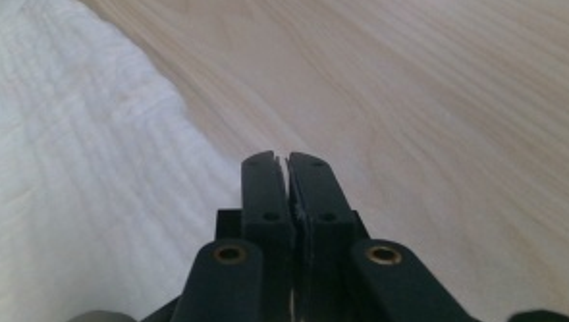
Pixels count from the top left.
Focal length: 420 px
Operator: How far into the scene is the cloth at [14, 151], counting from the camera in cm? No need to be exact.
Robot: 18 centimeters
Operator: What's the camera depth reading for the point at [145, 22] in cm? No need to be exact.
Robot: 22 centimeters
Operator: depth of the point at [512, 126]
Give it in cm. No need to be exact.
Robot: 16 centimeters
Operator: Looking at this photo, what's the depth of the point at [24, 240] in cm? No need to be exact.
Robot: 15 centimeters
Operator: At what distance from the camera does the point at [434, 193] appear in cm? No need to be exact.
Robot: 15 centimeters
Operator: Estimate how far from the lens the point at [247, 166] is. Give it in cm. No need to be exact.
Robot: 10 centimeters
